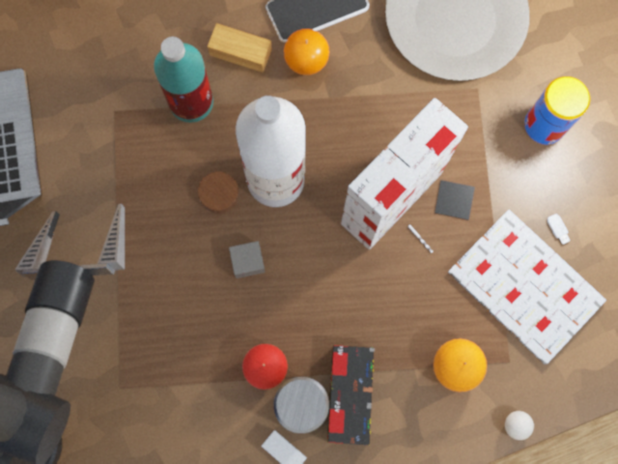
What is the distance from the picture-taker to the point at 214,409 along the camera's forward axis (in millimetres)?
1266

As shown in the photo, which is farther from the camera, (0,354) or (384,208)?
(0,354)

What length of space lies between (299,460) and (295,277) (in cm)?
26.5

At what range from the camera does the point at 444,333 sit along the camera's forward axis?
1290 millimetres

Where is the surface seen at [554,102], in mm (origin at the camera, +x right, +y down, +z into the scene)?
(350, -184, 1241)

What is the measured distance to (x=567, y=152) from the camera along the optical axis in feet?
4.439

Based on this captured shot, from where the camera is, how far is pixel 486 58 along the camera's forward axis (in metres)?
1.373

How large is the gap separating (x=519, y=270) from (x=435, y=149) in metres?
0.287

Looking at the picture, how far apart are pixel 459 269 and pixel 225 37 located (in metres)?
0.506

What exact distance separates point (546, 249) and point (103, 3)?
79.6cm

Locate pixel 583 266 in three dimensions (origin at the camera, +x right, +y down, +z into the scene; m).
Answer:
(0.415, 0.052, 1.315)

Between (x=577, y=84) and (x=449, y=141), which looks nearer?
(x=449, y=141)

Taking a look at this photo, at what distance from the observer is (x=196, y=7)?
1400 millimetres

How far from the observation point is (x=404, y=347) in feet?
4.217

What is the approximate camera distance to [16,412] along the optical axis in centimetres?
92.6

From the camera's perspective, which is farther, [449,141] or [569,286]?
[569,286]

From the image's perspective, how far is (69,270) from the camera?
3.398 ft
